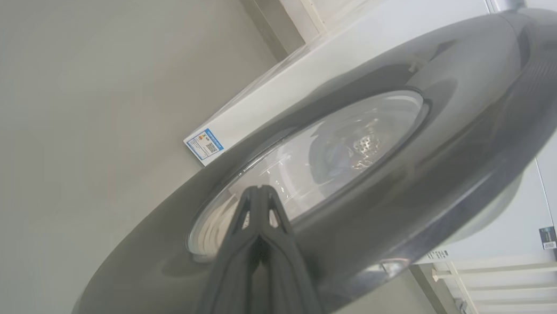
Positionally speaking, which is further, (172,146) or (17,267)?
(172,146)

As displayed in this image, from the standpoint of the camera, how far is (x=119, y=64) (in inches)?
28.99

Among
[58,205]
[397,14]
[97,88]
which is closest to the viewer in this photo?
[397,14]

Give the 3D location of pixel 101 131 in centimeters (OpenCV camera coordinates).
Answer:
(-43.9, -6.4, 62.1)

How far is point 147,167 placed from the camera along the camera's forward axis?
2.228 feet

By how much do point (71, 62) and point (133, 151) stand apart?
271mm

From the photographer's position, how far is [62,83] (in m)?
0.591

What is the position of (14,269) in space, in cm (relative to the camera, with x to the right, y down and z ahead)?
(-45.2, 19.3, 40.0)

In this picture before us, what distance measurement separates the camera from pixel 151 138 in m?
0.721

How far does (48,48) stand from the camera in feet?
1.953

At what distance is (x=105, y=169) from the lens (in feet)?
1.950

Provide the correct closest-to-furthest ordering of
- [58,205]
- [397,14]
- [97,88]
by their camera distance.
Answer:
[397,14] < [58,205] < [97,88]

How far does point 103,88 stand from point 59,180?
281mm

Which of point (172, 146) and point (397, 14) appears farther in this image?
point (172, 146)

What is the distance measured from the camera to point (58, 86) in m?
0.582

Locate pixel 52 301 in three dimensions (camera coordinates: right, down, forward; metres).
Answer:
(-0.403, 0.258, 0.422)

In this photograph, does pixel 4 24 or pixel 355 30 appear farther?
pixel 4 24

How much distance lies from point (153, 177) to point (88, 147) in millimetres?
165

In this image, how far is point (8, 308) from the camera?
37.4 centimetres

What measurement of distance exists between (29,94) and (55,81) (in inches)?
2.67

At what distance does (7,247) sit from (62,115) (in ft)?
0.977

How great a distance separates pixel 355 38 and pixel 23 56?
0.712 metres

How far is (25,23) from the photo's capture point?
575mm
